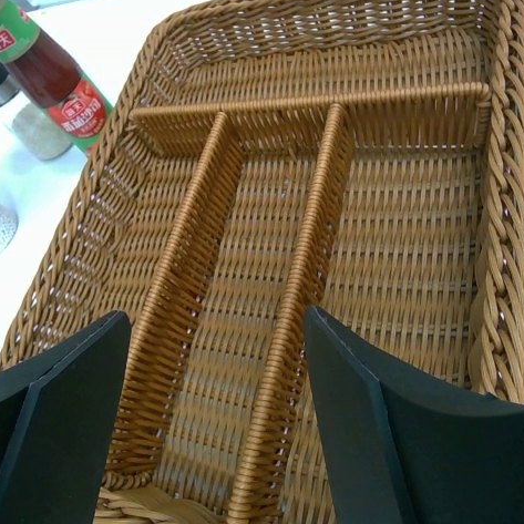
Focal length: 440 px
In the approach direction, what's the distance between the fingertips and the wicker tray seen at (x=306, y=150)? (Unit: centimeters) I'd say 19.1 cm.
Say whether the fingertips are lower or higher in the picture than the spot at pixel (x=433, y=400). In the picture, the fingertips appear higher than the spot at pixel (x=433, y=400).
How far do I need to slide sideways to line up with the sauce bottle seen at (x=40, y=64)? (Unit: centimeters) Approximately 14.3 cm to the left.
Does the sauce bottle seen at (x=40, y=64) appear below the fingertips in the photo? No.
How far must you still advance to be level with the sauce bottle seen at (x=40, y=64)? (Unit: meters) That'd be 0.258 m.
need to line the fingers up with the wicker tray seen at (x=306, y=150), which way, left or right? Confirmed: right.
